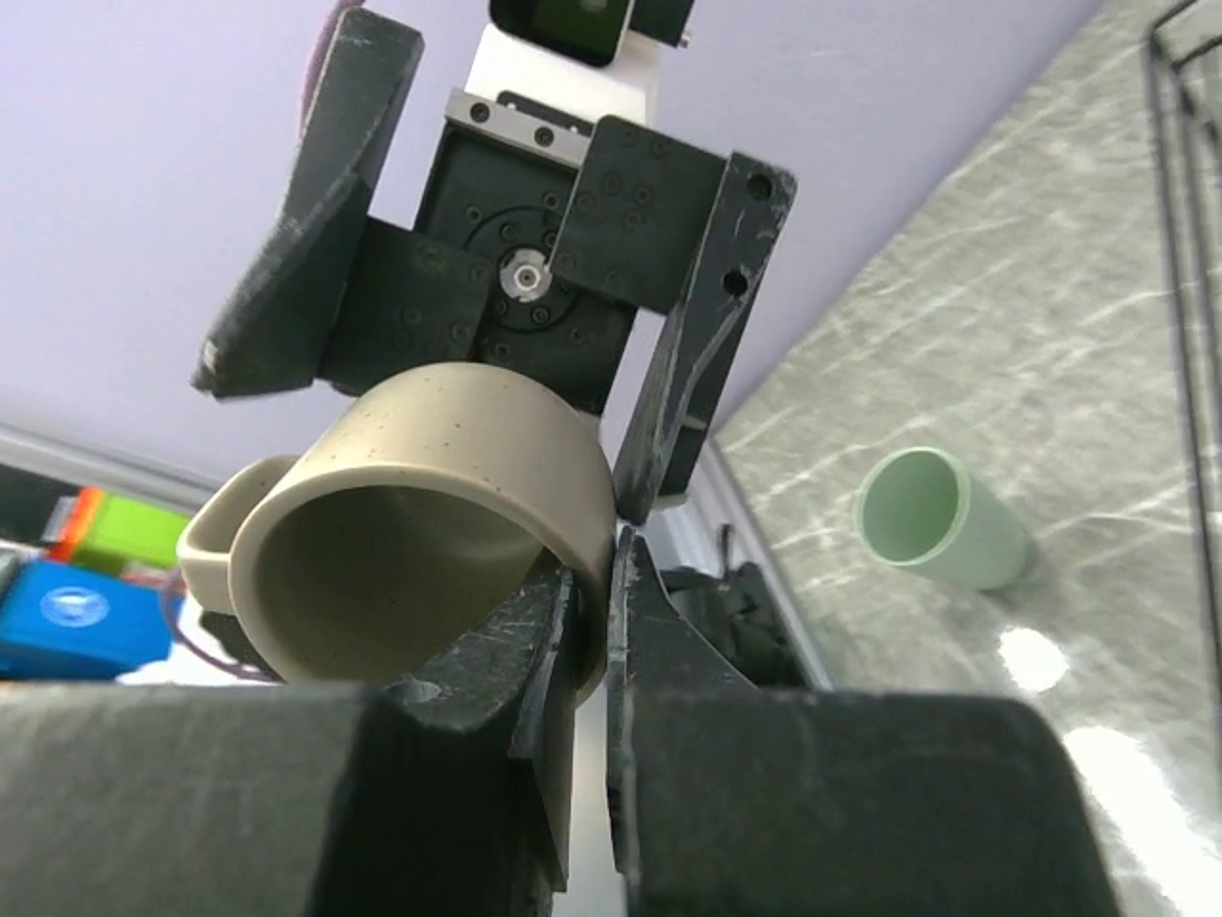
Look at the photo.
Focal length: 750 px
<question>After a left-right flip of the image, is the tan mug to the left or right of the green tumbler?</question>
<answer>right</answer>
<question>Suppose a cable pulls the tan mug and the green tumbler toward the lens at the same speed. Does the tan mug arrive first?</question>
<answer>yes</answer>
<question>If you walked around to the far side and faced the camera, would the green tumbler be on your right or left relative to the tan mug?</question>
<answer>left</answer>
